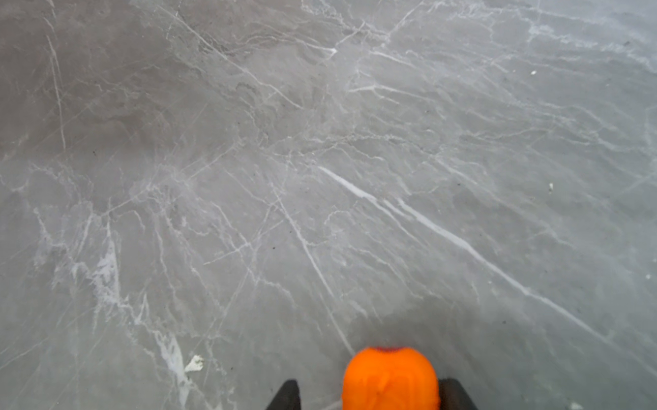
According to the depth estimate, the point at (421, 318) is 12 cm from the camera.
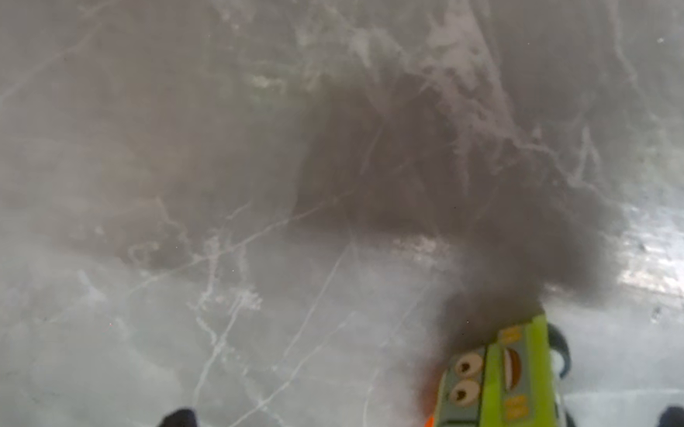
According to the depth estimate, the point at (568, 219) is 10 cm from the camera.
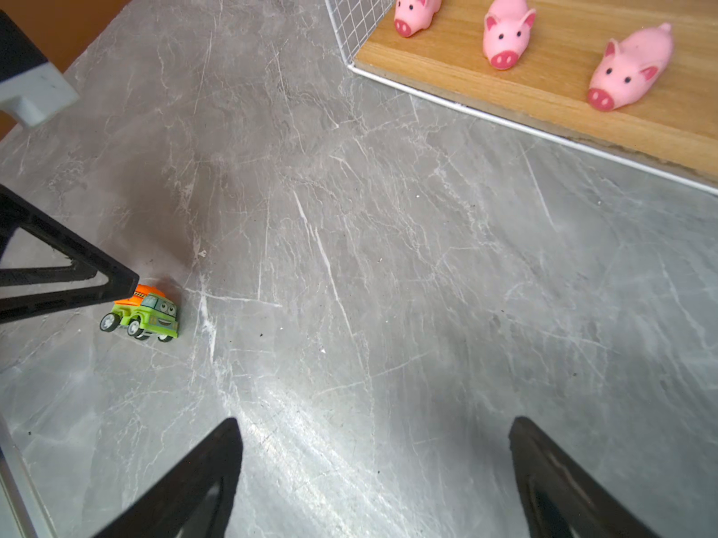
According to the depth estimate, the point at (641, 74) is 16 cm from the camera.
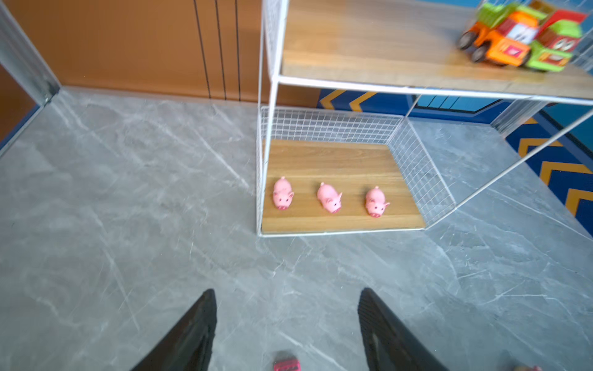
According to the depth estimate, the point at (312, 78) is 14 cm from the camera.
